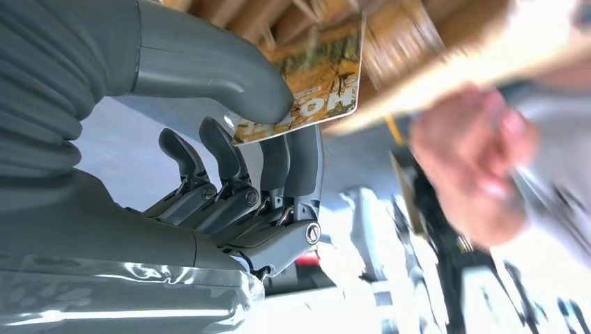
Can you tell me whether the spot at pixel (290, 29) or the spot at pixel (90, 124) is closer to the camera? Depth-wise, of the spot at pixel (290, 29) and the spot at pixel (90, 124), the nearer is the spot at pixel (290, 29).
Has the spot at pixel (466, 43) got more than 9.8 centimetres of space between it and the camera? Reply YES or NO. YES
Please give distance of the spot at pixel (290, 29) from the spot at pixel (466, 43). Between the spot at pixel (290, 29) and the spot at pixel (466, 43), the distance is 12.8 centimetres.
